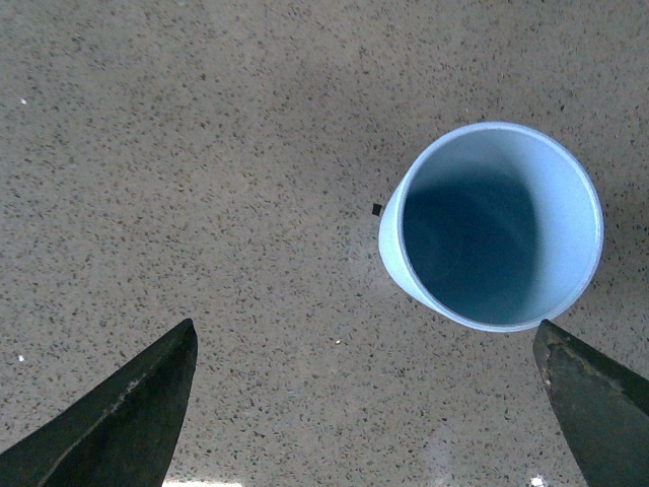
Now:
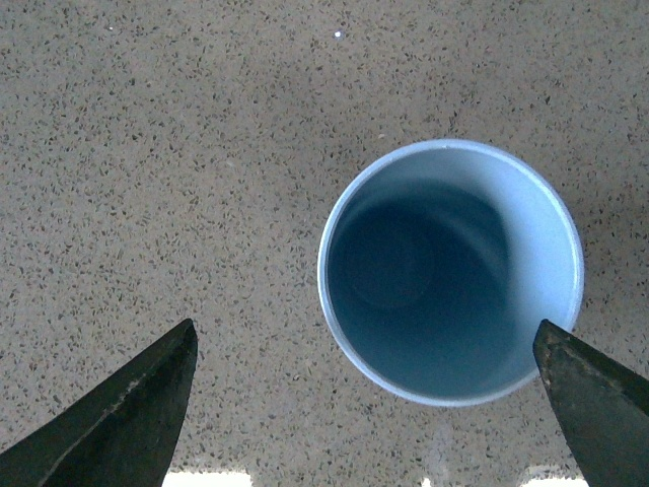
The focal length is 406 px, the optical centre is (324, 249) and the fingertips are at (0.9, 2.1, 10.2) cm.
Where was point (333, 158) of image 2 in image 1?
[376, 150]
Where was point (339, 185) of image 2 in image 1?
[381, 173]
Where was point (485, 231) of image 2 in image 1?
[515, 212]
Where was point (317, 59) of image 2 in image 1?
[365, 64]
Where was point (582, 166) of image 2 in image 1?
[591, 166]
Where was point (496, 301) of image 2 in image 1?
[520, 279]
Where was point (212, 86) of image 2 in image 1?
[272, 84]
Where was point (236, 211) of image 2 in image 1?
[290, 192]
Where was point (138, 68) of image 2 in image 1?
[208, 65]
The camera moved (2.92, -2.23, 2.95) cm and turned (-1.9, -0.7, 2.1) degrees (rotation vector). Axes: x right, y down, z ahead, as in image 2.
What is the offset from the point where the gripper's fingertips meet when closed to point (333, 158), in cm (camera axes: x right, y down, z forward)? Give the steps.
In image 1: (376, 150)
Lens distortion: small
Corrected for the turn = (376, 150) rotated by (1.9, 0.7, -2.1) degrees = (378, 133)
Disparity in x = 378 - 333 = 45 px
Pixels from centre = 378 - 324 = 54 px
Depth = (focal length × move right - pixels from centre × move ahead) / disparity = (406 × 2.92 - 54 × 2.95) / 45 = (1185.52 - 159.3) / 45 = 1026.22 / 45 = 22.8 cm
Right of the camera = (x - centre x) × depth / focal length = (333 - 324) × 22.8 / 406 = 0.5 cm
Down from the camera = (y - centre y) × depth / focal length = (158 - 249) × 22.8 / 406 = -5.1 cm
Offset = (right, down, depth) - fingertips = (0.5, -5.1, 22.8) - (0.9, 2.1, 10.2) = (-0.4, -7.2, 12.6) cm
Between the fingers? no
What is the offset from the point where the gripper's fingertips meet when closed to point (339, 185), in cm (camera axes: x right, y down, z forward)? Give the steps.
In image 1: (381, 173)
Lens distortion: small
Corrected for the turn = (381, 173) rotated by (1.9, 0.7, -2.1) degrees = (383, 157)
Disparity in x = 383 - 339 = 44 px
Pixels from centre = 383 - 324 = 59 px
Depth = (focal length × move right - pixels from centre × move ahead) / disparity = (406 × 2.92 - 59 × 2.95) / 44 = (1185.52 - 174.05) / 44 = 1011.47 / 44 = 23.0 cm
Right of the camera = (x - centre x) × depth / focal length = (339 - 324) × 23.0 / 406 = 0.8 cm
Down from the camera = (y - centre y) × depth / focal length = (185 - 249) × 23.0 / 406 = -3.6 cm
Offset = (right, down, depth) - fingertips = (0.8, -3.6, 23.0) - (0.9, 2.1, 10.2) = (-0.1, -5.7, 12.8) cm
Between the fingers? no
